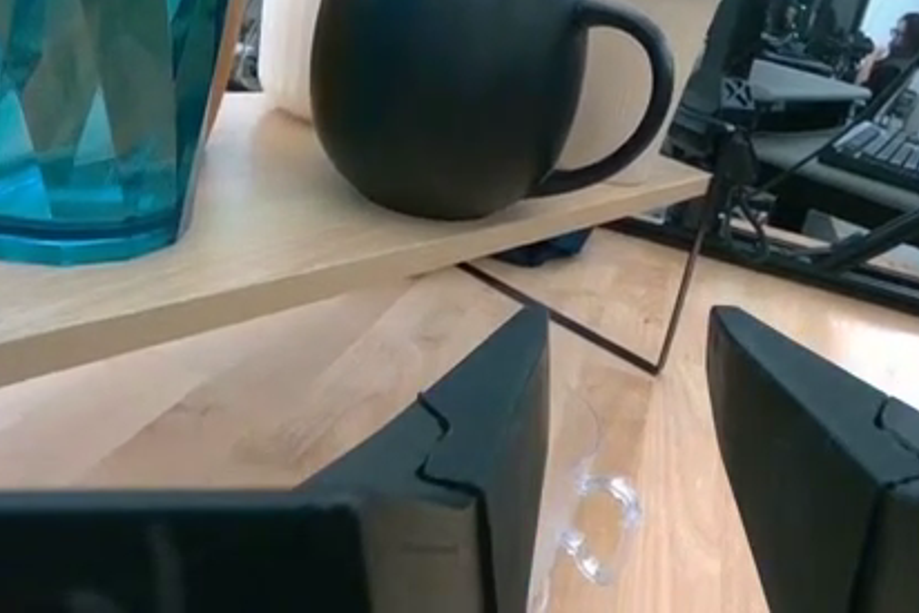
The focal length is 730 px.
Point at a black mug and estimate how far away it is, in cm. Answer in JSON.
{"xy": [458, 12], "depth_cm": 23.3}
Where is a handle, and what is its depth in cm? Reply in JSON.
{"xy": [596, 12], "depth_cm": 25.8}
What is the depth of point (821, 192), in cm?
103.1
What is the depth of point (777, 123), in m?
1.216
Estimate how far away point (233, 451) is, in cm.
35.0
